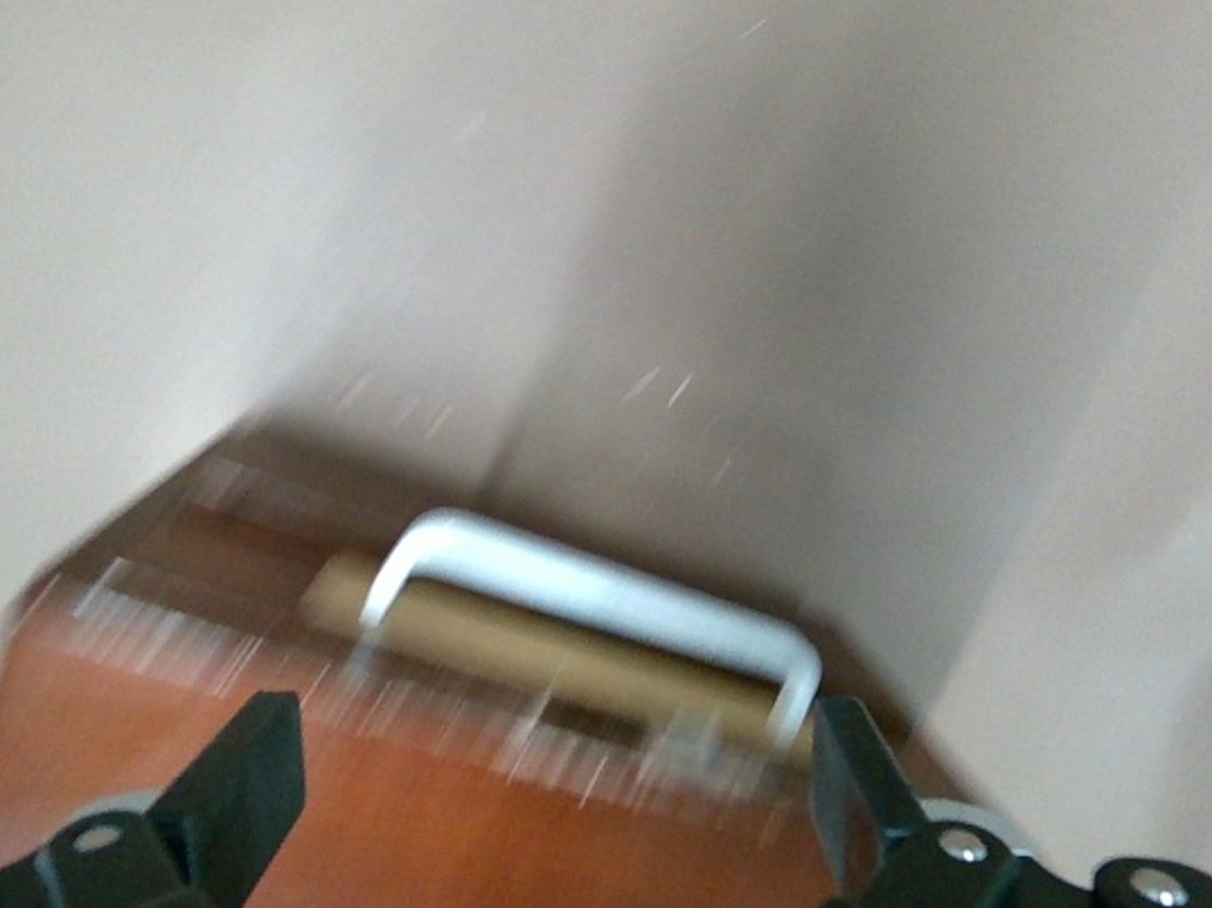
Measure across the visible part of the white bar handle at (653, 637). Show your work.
Physical size ≈ 17.0 cm
Edges: (384, 562), (818, 684)
Size in the image = √((818 - 384)² + (684 - 562)²) = 451 px
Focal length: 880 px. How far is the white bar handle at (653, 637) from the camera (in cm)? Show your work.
Distance = focal length × physical size / size in the image = 880 × 17.0 / 451 = 33.2 cm
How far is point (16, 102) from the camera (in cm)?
39.3
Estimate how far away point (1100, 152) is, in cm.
44.9
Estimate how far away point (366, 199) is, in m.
0.417
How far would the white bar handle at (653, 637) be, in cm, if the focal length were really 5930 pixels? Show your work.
Distance = focal length × physical size / size in the image = 5930 × 17.0 / 451 = 223.5 cm
